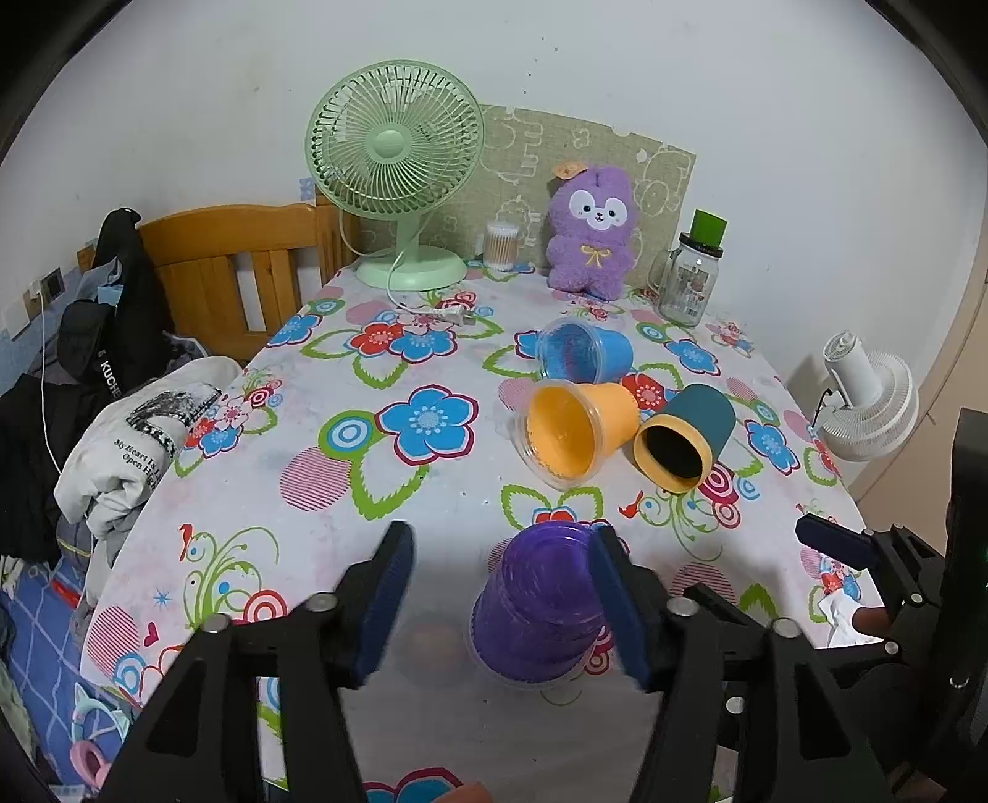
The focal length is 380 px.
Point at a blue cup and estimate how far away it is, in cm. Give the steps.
Location: (578, 353)
Edges: (537, 344), (632, 360)
Size in the image = √((632 - 537)² + (360 - 344)²) = 96 px
Physical size ≈ 9.7 cm
Distance = focal length · physical size / size in the image = 380 · 9.7 / 96 = 38.4 cm
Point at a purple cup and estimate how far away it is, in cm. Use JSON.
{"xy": [536, 620], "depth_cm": 12.9}
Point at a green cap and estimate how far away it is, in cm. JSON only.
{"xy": [708, 227], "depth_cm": 43.1}
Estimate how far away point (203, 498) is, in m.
0.223
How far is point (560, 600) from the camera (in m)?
0.134
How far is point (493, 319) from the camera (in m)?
0.458
